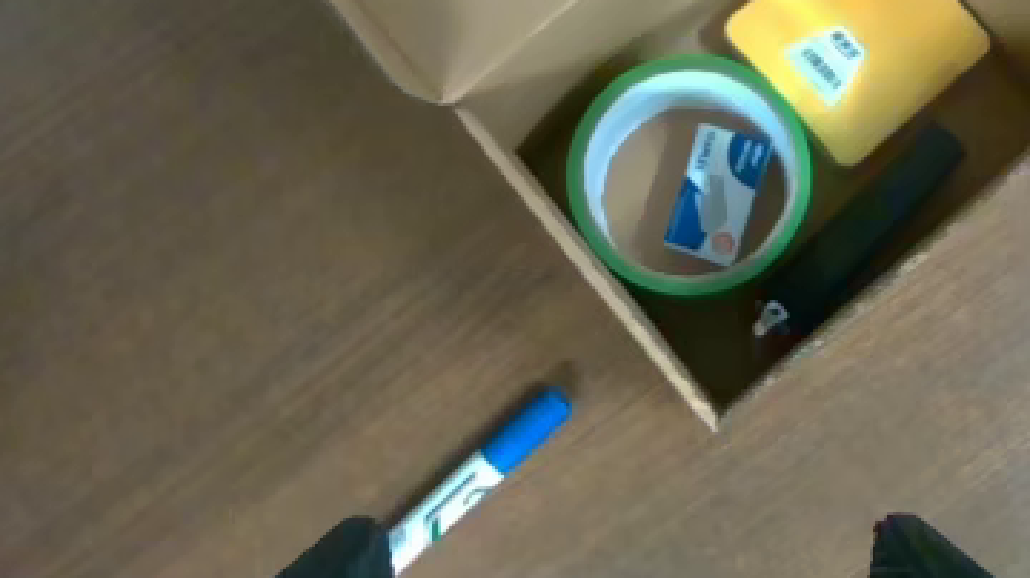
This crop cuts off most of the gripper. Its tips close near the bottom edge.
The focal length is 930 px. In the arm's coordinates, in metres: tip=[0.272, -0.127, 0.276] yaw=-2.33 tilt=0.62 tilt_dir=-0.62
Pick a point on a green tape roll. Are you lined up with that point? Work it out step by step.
Green tape roll: pixel (676, 84)
Where the gripper would land if it went straight down: (709, 424)
Error right in the image ≈ -0.011 m
Error up in the image ≈ 0.129 m
Image right, in the arm's axes = (cos(yaw), sin(yaw)) = (cos(-2.33), sin(-2.33)) = (-0.688, -0.725)
Image up, in the arm's axes = (-sin(yaw), cos(yaw)) = (0.725, -0.688)
Move = error right × image right + error up × image up = -0.011 × (-0.688, -0.725) + 0.129 × (0.725, -0.688) = (0.101, -0.081) m
Goal = tip + move = (0.272, -0.127) + (0.101, -0.081) = (0.373, -0.208) m
Distance to move = √(0.101² + (-0.081)²) = 0.129 m
Lined up (within 0.02 m)? 0.129 ≥ 0.02, so no
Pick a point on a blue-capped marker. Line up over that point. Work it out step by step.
Blue-capped marker: pixel (536, 422)
Where the gripper would land if it went straight down: (709, 424)
Error right in the image ≈ -0.069 m
Error up in the image ≈ 0.000 m
Image right, in the arm's axes = (cos(yaw), sin(yaw)) = (cos(-2.33), sin(-2.33)) = (-0.688, -0.725)
Image up, in the arm's axes = (-sin(yaw), cos(yaw)) = (0.725, -0.688)
Move = error right × image right + error up × image up = -0.069 × (-0.688, -0.725) + 0.000 × (0.725, -0.688) = (0.047, 0.050) m
Goal = tip + move = (0.272, -0.127) + (0.047, 0.050) = (0.319, -0.077) m
Distance to move = √(0.047² + 0.050²) = 0.069 m
Lined up before moving (within 0.02 m)? 0.069 ≥ 0.02, so no
